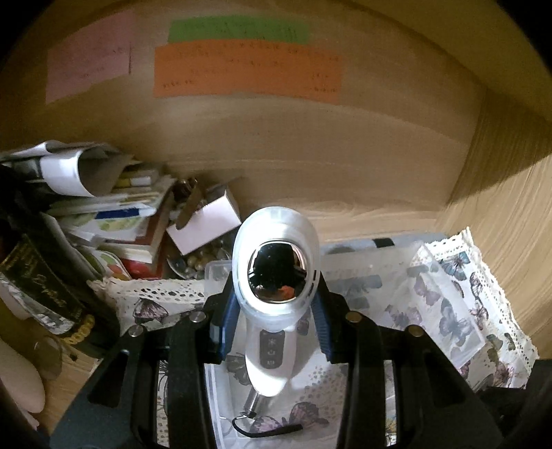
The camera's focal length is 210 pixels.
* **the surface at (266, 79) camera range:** 18.6 centimeters
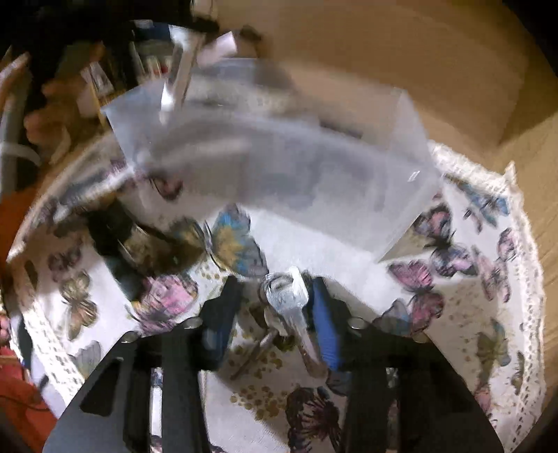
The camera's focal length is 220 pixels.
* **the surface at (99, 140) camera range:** 24.1 centimeters
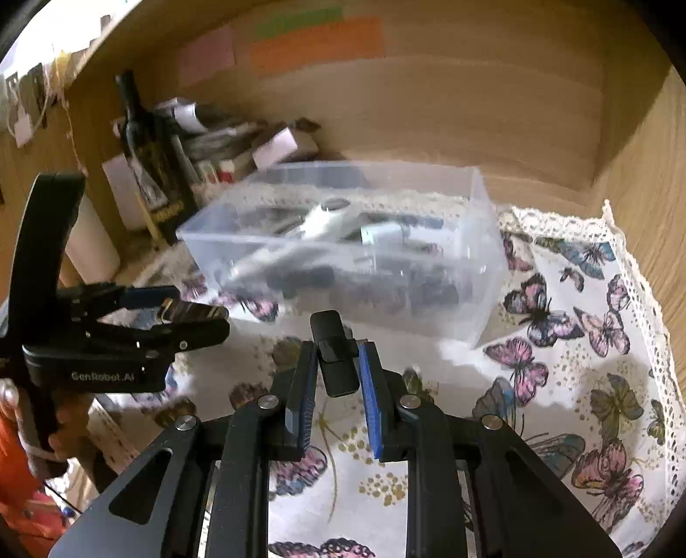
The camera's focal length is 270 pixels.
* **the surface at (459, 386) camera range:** 15.7 centimeters
